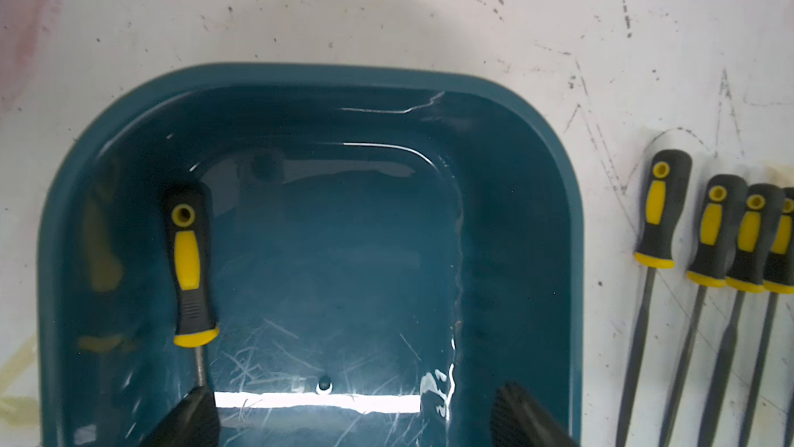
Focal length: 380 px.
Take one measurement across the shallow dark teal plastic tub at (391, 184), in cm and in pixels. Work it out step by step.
Real size: about 16.4 cm
Edges: (39, 300), (581, 305)
Apparent size = sqrt((581 - 39)^2 + (305 - 300)^2) = 542 px
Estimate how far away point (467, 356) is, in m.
0.193
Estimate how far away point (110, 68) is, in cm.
15.6
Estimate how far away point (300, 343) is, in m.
0.177
